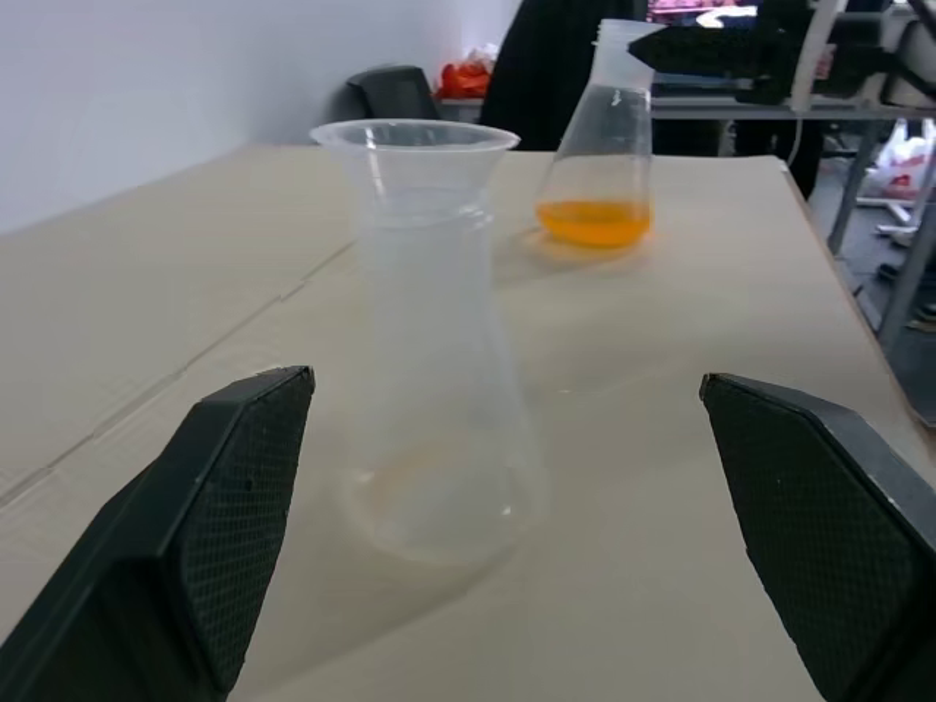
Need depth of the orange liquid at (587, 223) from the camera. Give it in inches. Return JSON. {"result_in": 17.4}
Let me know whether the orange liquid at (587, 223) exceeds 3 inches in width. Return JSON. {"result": false}
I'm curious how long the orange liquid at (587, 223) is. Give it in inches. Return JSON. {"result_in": 3.3}
